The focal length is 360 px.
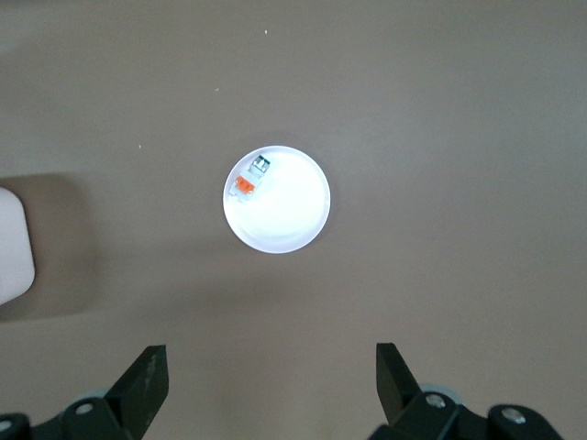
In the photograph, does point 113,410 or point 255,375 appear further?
point 255,375

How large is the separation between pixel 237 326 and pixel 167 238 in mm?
204

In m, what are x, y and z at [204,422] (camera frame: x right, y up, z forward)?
(-0.174, -0.381, 0.669)

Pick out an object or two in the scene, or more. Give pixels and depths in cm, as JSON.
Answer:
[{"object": "box", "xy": [14, 243], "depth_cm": 58.0}, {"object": "white plate", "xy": [284, 214], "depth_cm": 63.0}]

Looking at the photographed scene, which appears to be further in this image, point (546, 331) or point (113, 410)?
point (546, 331)

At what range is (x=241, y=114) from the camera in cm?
61.5

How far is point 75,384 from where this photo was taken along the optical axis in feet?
2.163

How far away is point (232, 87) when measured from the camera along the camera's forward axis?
0.611 meters

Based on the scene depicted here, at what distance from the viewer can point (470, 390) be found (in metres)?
0.665

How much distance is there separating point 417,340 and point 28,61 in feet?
2.776

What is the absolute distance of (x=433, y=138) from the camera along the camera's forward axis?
2.035ft

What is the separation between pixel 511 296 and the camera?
2.126ft

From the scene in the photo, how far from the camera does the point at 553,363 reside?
0.661 metres

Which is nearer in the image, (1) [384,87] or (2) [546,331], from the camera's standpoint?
(1) [384,87]

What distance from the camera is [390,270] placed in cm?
64.2

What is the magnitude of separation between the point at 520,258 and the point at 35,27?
94.1 centimetres

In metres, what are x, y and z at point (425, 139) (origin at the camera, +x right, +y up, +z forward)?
(0.227, 0.143, 0.620)

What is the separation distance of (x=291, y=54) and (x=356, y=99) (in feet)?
0.445
